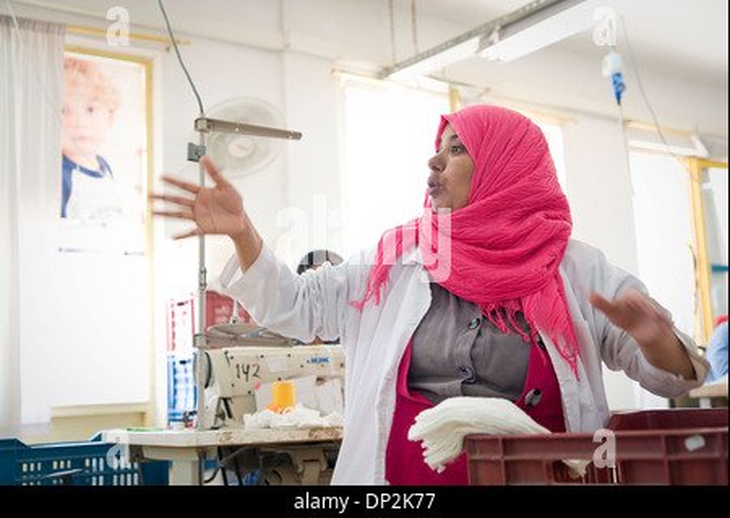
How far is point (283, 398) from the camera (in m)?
2.07
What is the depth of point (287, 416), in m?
1.91
